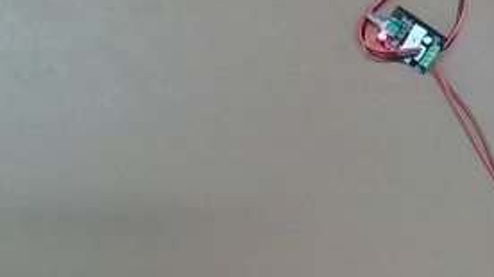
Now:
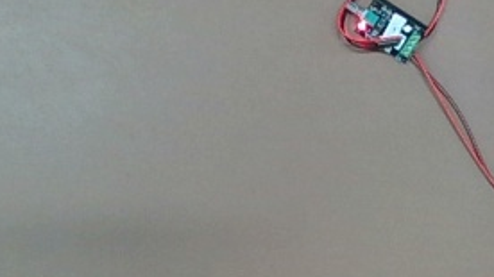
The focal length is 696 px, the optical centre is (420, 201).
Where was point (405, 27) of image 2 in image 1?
[425, 38]
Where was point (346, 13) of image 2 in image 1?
[367, 23]
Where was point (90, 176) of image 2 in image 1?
[110, 176]
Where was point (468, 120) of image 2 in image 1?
[484, 131]
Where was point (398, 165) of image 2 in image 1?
[414, 173]
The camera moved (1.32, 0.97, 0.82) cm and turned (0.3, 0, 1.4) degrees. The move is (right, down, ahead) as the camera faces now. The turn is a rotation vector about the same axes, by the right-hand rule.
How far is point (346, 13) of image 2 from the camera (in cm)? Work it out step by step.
Same point in image 1: (367, 23)
Lens distortion: small
Without the rotation = (367, 23) rotated by (-0.3, 0, -1.4) degrees = (363, 28)
Parallax in x = 363 − 346 = 17 px
Pixels from centre = 363 − 420 = -57 px
Depth = (focal length × move right − pixels from centre × move ahead) ÷ parallax = (696 × 1.32 − (-57) × 0.82) ÷ 17 = (918.72 − (-46.74)) ÷ 17 = 965.46 ÷ 17 = 56.8 cm
